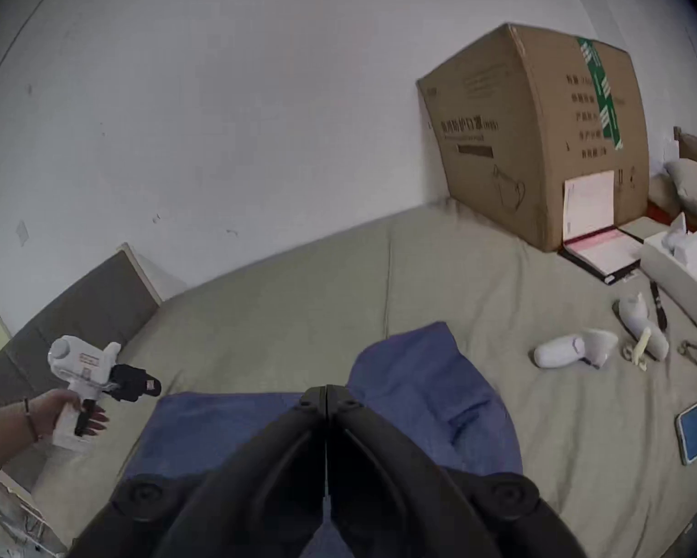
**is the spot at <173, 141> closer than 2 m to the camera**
Yep.

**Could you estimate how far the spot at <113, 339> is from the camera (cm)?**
Depth: 77.0 cm.

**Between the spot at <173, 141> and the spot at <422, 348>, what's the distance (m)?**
About 1.180 m, straight-line.

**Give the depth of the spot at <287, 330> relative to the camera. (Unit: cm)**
It's roughly 55.5 cm from the lens.

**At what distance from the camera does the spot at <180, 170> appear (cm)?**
I'd estimate 88.6 cm.

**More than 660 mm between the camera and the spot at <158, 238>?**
Yep.

